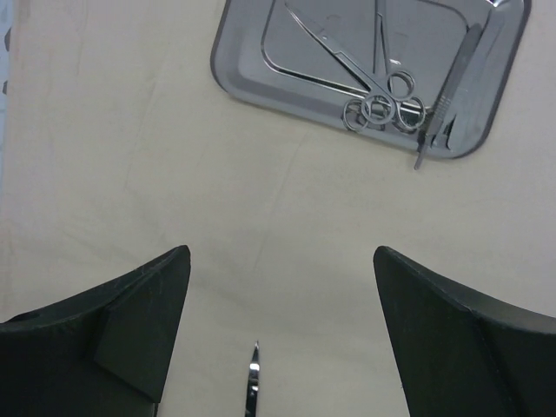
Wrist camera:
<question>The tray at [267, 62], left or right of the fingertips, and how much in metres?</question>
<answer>left by 0.015 m</answer>
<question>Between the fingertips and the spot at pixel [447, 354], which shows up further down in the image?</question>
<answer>the spot at pixel [447, 354]</answer>
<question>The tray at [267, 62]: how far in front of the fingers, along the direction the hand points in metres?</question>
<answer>0.210 m</answer>
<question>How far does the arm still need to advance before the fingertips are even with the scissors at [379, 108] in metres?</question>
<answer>0.174 m</answer>
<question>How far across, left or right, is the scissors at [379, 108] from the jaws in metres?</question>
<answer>right by 0.082 m</answer>
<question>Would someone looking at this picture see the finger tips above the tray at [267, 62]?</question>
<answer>no</answer>
